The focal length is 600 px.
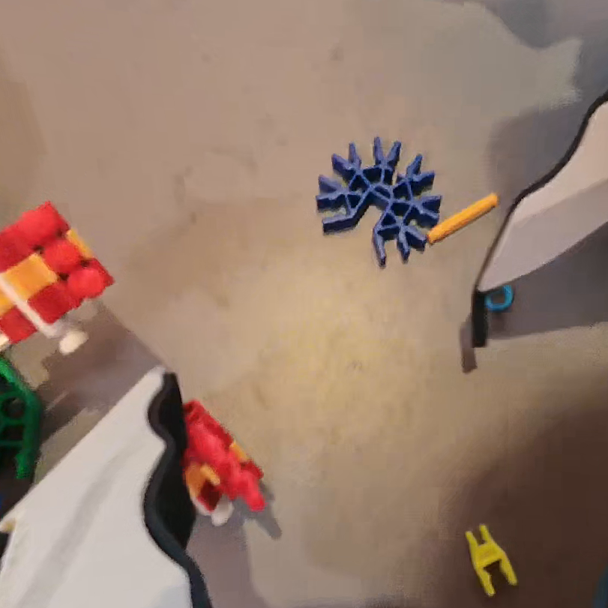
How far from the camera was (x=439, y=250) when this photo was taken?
192mm

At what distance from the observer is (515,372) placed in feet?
0.587

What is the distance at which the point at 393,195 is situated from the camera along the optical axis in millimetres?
196

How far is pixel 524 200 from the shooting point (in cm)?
14.4
